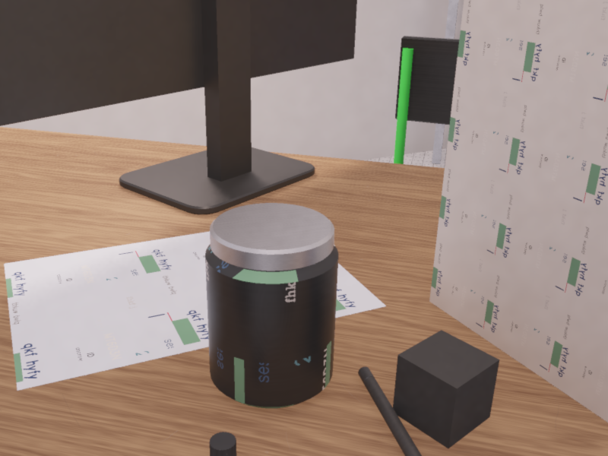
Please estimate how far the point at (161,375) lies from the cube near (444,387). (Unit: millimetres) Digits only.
202
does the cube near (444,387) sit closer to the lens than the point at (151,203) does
Yes.
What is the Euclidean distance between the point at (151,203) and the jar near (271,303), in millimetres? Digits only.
416
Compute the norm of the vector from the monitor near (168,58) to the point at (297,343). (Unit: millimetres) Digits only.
444
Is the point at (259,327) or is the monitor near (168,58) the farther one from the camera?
monitor near (168,58)
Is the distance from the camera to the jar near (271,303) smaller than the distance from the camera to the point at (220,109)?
Yes.
